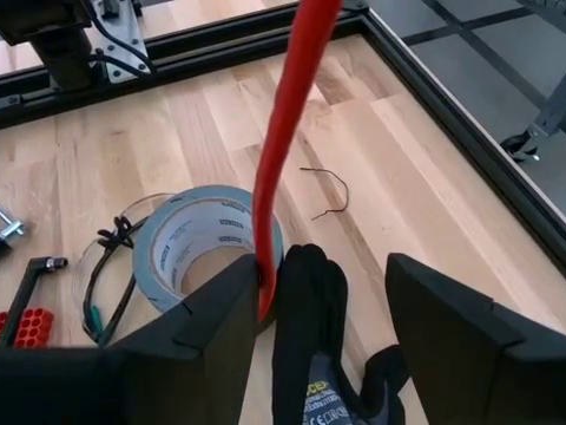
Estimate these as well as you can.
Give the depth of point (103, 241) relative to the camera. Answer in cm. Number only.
33
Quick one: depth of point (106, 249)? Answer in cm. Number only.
35
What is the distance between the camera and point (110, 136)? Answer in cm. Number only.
43
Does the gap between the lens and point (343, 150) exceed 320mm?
Yes.
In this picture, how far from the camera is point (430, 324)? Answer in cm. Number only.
8
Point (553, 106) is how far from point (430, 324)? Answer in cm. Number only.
139
